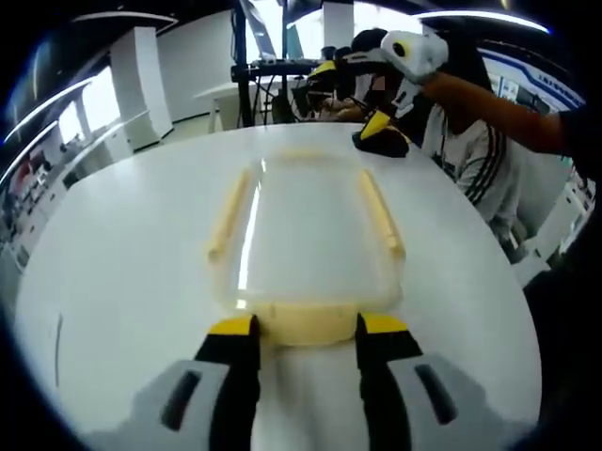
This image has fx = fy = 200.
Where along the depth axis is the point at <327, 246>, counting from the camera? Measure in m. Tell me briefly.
About 0.159 m.
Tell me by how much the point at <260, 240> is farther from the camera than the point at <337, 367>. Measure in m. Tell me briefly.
Just about 0.069 m.
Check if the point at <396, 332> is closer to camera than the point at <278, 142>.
yes
